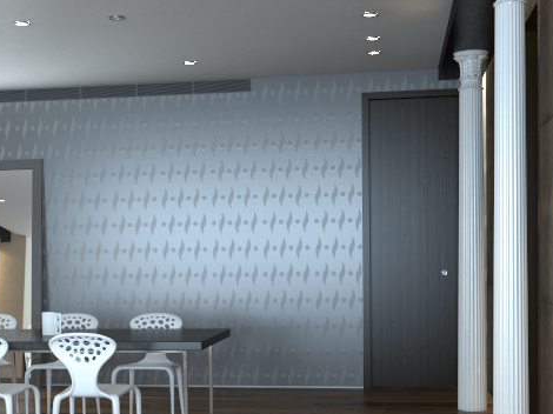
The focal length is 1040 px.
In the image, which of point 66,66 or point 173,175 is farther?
point 173,175

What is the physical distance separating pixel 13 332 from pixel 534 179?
393 cm

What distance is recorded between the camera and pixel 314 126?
33.3ft

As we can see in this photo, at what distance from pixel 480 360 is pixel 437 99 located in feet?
9.05

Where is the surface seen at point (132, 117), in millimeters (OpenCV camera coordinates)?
(-1426, -888, 10349)

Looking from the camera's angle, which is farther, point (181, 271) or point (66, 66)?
point (181, 271)

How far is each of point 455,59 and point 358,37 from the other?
86 centimetres

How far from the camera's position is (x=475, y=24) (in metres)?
7.63

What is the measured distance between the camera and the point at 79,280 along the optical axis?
1033 cm

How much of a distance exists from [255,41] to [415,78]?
83.9 inches

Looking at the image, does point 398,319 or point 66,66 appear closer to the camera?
point 66,66

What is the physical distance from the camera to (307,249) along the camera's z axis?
33.1ft

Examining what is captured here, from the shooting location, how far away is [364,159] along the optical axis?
10059 millimetres

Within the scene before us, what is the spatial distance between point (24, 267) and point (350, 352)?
11.0 feet

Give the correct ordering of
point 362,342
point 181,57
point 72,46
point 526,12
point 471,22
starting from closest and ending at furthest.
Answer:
point 526,12 → point 471,22 → point 72,46 → point 181,57 → point 362,342

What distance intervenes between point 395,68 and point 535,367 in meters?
3.74

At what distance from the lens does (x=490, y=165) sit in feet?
31.3

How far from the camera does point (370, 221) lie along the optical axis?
1012 centimetres

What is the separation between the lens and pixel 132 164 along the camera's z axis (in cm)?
1032

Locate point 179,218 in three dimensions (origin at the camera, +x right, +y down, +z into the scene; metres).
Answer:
(-0.95, 0.11, 10.25)

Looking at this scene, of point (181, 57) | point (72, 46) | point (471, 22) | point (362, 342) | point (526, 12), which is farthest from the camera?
point (362, 342)

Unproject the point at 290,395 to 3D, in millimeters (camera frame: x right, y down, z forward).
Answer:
(126, 1724, 9468)

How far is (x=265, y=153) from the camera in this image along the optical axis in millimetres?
10182
